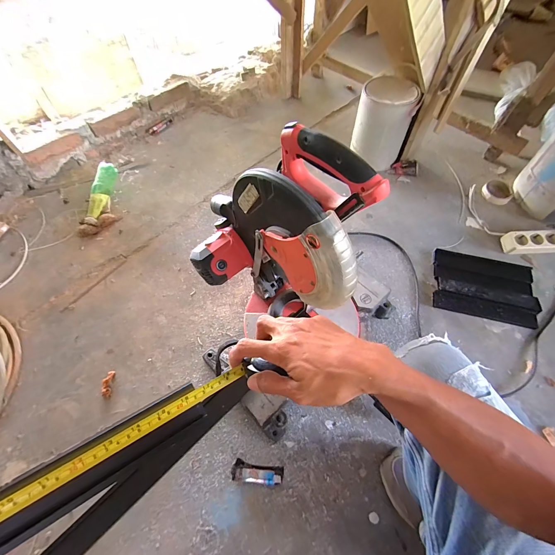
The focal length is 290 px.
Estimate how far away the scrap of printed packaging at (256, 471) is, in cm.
59.9
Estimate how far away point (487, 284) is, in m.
0.793
